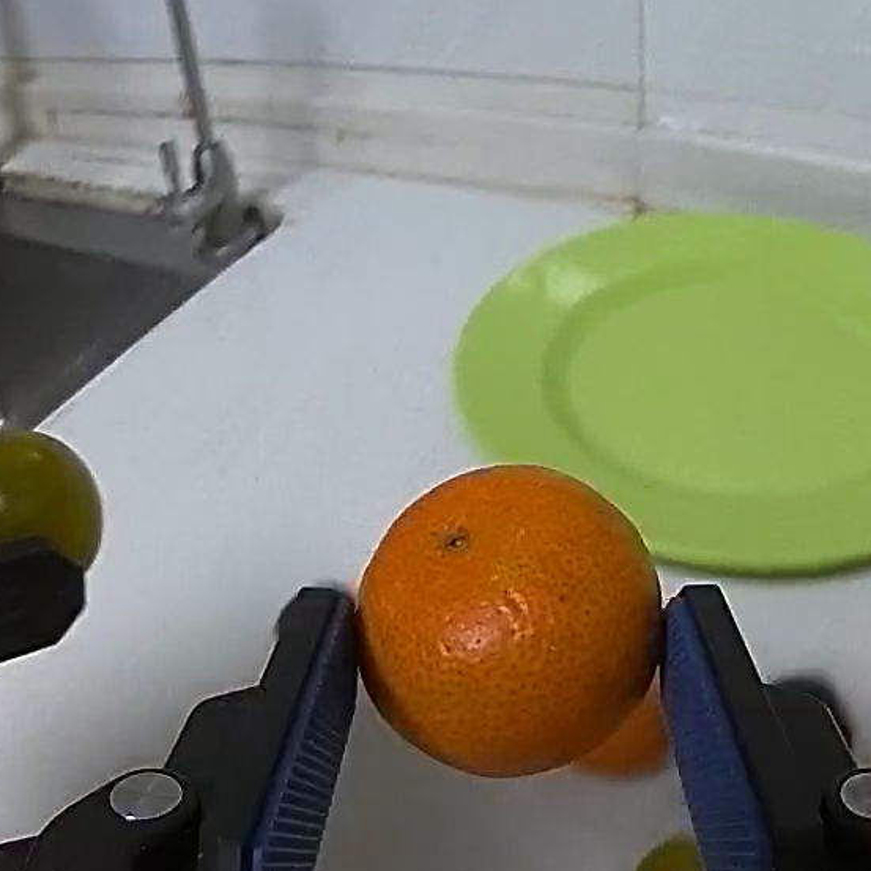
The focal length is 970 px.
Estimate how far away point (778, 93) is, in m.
0.450
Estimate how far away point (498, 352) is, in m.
0.379
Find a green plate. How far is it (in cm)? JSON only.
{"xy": [786, 400], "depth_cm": 36.0}
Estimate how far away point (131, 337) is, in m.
0.459
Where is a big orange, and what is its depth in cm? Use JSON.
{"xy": [506, 593], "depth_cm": 10.8}
